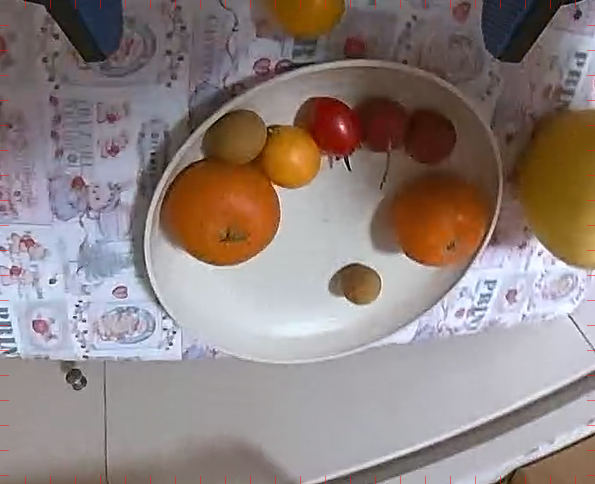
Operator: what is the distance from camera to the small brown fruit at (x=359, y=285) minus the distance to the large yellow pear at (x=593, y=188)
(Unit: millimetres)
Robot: About 70 mm
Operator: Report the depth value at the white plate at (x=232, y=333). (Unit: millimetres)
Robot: About 313 mm
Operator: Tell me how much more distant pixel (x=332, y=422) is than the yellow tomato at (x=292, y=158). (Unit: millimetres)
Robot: About 178 mm
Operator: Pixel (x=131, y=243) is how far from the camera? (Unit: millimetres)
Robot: About 275 mm
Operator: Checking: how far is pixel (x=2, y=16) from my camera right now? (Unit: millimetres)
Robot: About 184 mm
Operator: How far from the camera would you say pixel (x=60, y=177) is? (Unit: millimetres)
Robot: About 239 mm
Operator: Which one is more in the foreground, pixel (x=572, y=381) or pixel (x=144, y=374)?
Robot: Pixel (x=572, y=381)
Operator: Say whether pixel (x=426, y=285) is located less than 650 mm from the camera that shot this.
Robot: Yep
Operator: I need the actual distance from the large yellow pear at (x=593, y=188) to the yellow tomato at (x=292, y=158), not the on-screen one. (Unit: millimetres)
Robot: About 155 mm
